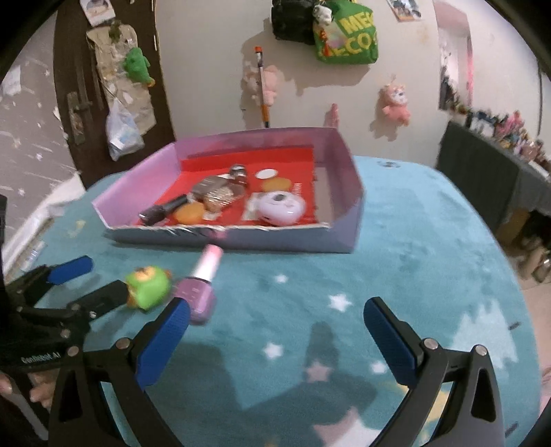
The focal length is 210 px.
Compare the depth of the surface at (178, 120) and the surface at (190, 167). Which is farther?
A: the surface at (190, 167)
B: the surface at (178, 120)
B
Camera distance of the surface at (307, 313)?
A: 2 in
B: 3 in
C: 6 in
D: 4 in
C
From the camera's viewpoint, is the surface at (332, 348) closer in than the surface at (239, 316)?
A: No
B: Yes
B
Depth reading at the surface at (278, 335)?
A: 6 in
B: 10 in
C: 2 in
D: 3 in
A
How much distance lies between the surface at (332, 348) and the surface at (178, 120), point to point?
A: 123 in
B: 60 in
B
